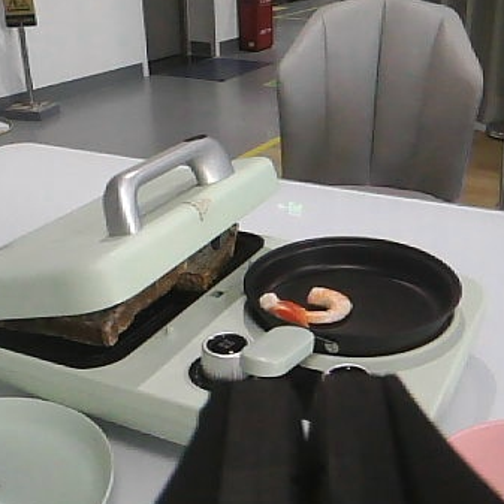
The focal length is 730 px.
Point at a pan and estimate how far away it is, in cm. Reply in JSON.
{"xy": [404, 293], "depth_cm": 58.9}
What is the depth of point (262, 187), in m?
0.614
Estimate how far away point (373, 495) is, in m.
0.084
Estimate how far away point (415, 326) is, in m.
0.537
